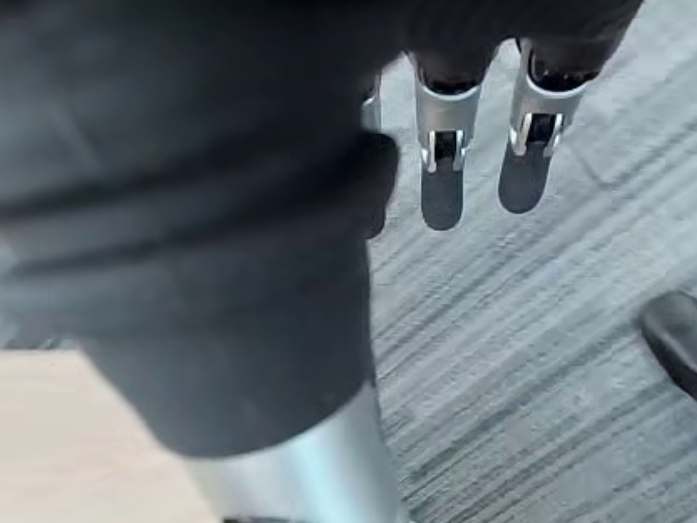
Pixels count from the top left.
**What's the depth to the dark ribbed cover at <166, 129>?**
Roughly 4.7 cm from the viewpoint.

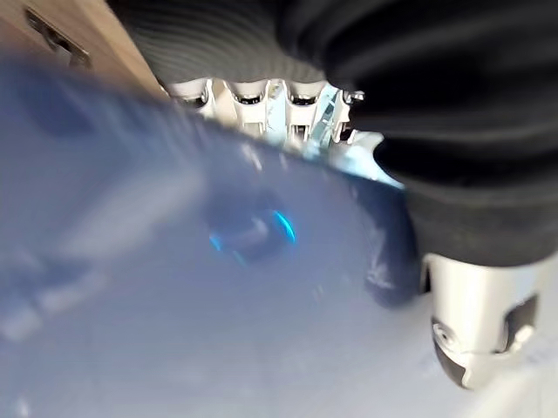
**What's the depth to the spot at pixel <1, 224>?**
Roughly 7.7 cm from the viewpoint.

